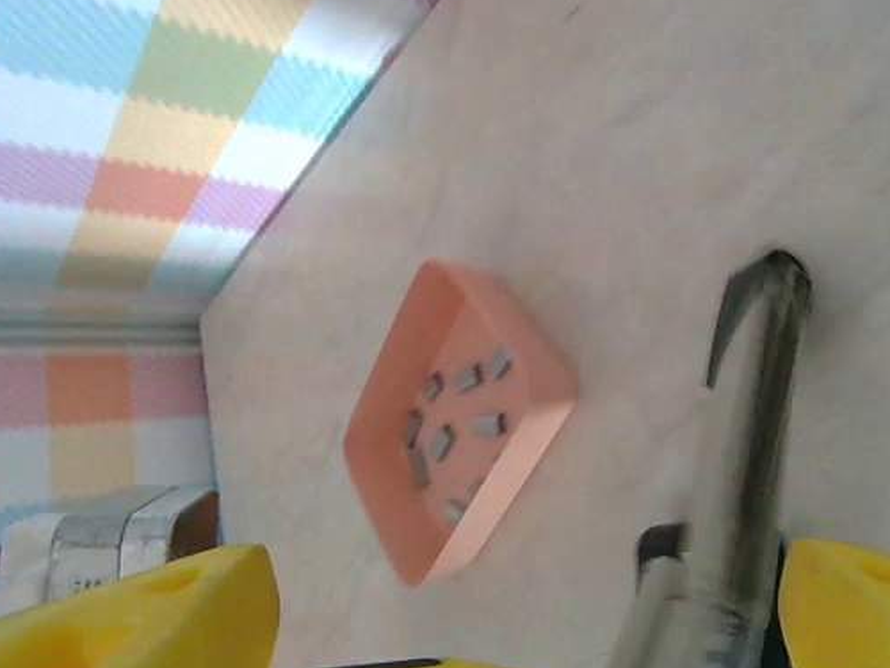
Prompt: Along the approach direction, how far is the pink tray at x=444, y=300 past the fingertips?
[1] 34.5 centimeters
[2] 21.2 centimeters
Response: 1

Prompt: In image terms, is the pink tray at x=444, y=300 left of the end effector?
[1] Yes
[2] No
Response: 1

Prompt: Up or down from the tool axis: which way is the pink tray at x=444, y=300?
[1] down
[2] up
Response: 1

